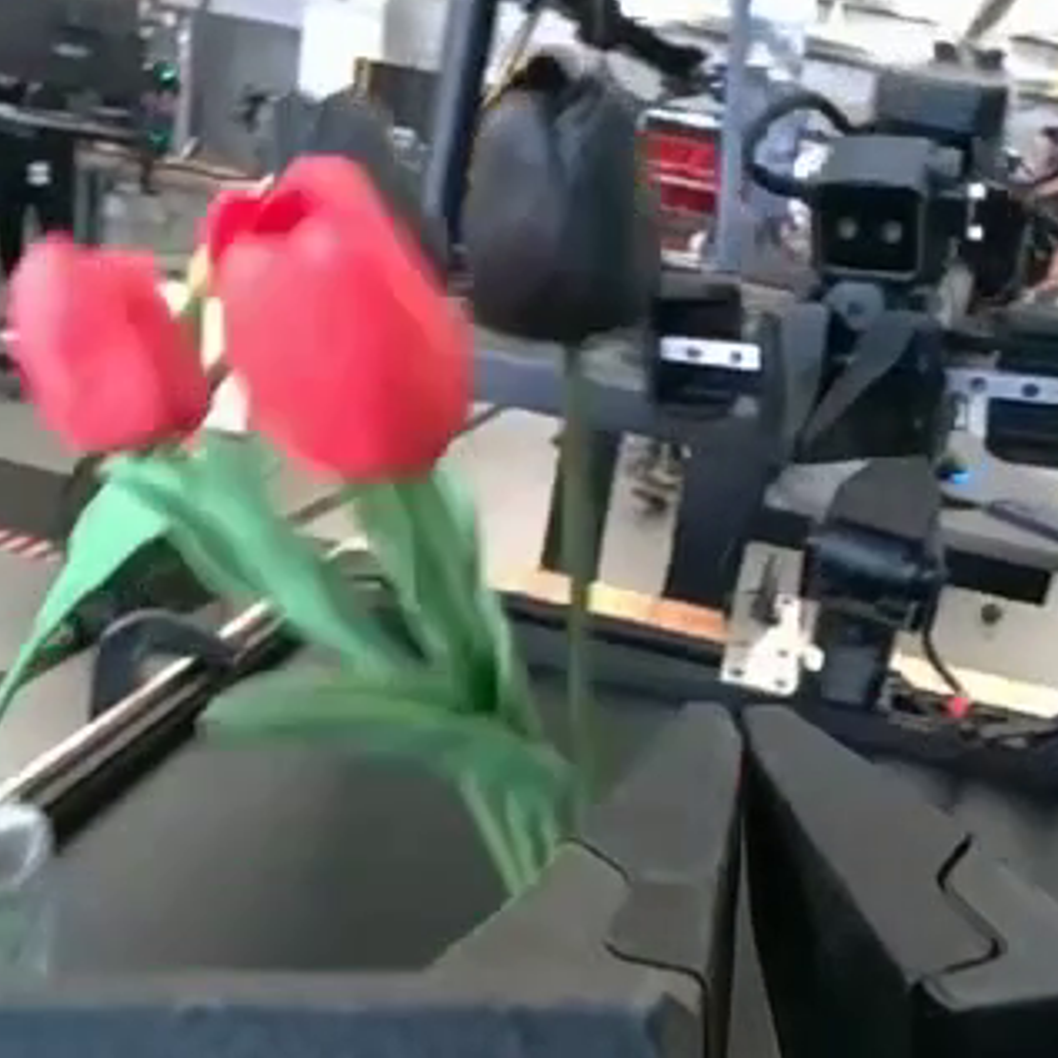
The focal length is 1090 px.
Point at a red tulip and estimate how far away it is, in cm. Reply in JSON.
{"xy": [111, 368], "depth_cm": 21.5}
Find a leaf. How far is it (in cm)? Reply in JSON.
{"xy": [118, 529], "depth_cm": 26.8}
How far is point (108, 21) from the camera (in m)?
3.672
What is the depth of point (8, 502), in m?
2.884
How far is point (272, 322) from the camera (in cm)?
16.3
